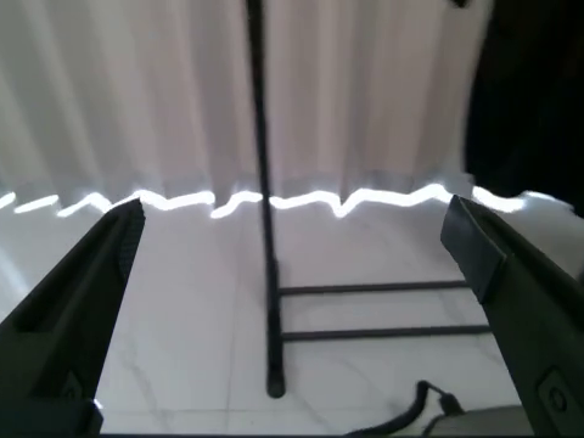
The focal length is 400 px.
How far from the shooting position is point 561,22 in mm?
638

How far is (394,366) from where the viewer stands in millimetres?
884

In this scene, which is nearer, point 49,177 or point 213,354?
point 213,354

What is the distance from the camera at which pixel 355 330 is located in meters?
0.955

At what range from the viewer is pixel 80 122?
1.162 m

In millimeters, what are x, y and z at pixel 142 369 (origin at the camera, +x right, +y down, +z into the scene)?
(-331, 334, 853)

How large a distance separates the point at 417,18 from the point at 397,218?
0.579 metres

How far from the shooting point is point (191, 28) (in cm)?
104.8

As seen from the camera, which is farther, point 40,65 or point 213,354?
point 40,65

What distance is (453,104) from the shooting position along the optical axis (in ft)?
4.066

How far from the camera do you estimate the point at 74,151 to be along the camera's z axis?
1.217 meters

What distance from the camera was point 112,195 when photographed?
1.320 m

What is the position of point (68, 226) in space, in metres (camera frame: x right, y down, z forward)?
(-0.716, 0.025, 1.217)

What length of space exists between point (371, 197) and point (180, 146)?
0.656 metres

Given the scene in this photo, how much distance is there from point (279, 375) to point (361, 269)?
41.5 centimetres

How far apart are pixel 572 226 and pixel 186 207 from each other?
1.175m

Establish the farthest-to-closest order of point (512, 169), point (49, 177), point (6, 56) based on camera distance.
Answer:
point (49, 177)
point (6, 56)
point (512, 169)

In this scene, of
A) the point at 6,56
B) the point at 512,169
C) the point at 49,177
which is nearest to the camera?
the point at 512,169

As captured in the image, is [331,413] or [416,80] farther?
[416,80]

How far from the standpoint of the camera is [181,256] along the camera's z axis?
3.721 ft

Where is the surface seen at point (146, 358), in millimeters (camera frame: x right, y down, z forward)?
(-331, 317, 875)

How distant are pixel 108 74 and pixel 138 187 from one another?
15.02 inches

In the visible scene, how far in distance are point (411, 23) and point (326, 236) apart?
25.17 inches
